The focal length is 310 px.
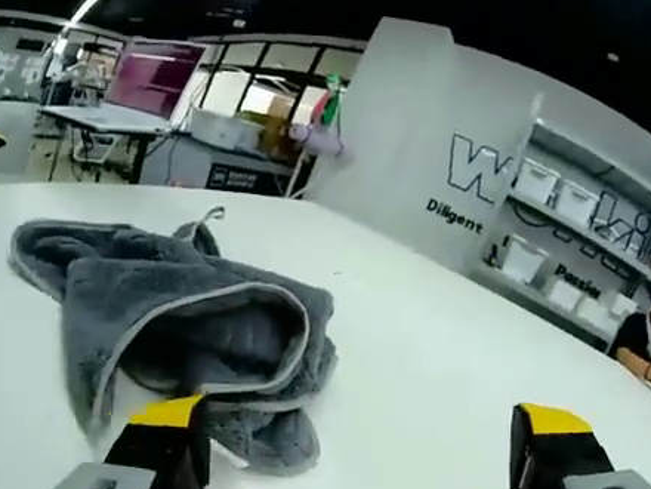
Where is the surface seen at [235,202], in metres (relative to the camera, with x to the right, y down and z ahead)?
(-0.236, -0.112, 0.798)

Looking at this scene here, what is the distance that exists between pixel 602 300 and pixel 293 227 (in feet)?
7.754

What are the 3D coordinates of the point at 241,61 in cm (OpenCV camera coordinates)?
(-142.6, -300.0, 438.9)

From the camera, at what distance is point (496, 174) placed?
7.764 ft

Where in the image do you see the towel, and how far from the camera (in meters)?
(181, 323), 0.190 meters

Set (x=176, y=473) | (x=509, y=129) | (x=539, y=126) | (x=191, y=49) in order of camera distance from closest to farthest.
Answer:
(x=176, y=473) < (x=191, y=49) < (x=539, y=126) < (x=509, y=129)

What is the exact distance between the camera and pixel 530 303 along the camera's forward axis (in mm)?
2173

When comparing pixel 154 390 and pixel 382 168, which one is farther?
pixel 382 168

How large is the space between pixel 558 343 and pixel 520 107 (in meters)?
2.404

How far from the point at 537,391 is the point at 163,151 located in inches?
113.44

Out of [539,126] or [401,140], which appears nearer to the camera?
[539,126]

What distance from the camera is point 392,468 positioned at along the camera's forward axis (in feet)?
0.615

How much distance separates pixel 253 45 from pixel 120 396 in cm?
540.6

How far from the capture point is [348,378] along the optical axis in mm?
285

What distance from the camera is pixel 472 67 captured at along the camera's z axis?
7.695 ft

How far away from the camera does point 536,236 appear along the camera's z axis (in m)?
2.211

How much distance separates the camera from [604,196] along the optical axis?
1869 millimetres

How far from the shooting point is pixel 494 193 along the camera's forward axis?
2.387 m
